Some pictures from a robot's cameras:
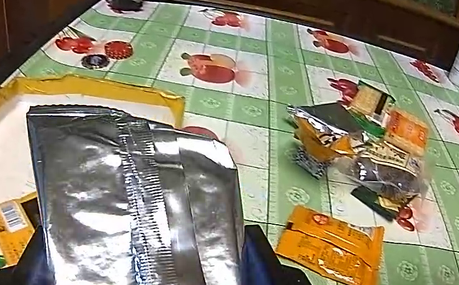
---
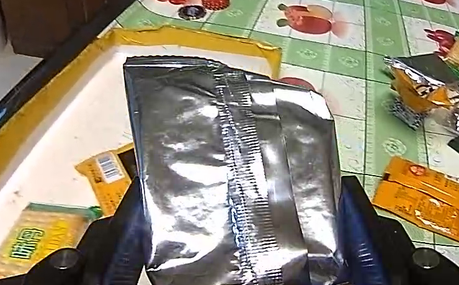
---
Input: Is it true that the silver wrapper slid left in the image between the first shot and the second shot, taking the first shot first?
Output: no
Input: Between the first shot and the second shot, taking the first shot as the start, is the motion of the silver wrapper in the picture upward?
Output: yes
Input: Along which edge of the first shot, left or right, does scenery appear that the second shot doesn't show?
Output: right
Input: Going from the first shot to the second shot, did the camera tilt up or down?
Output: down
